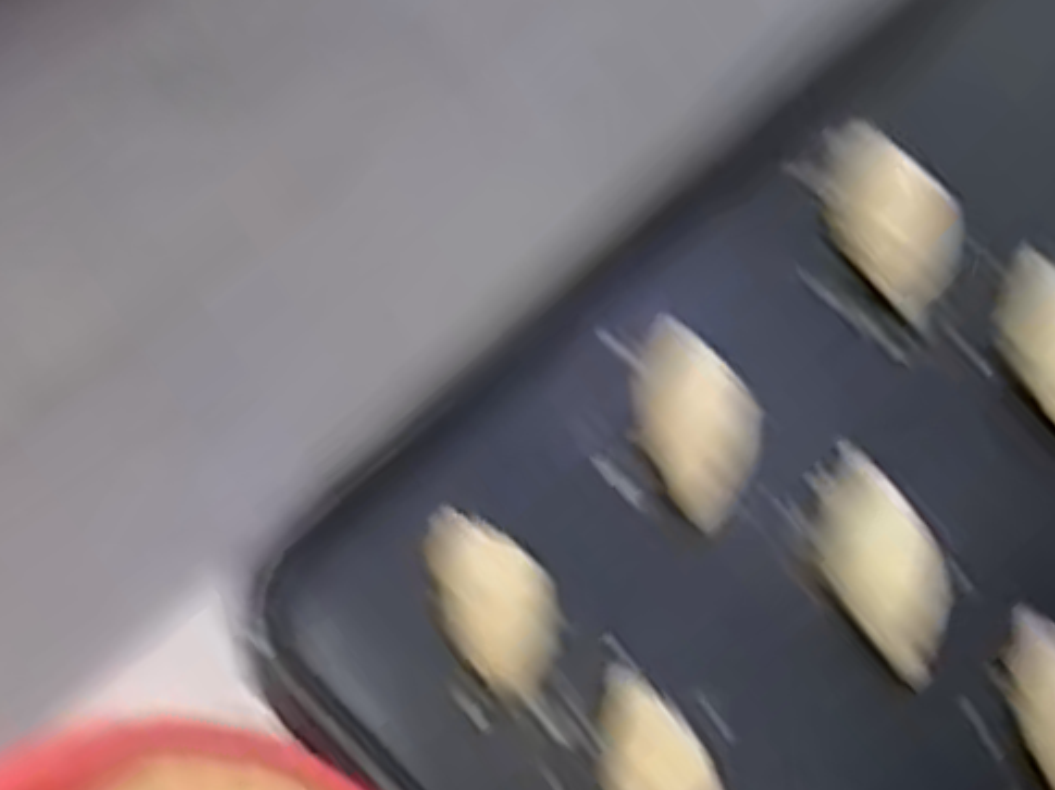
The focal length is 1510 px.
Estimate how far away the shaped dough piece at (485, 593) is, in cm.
52.3
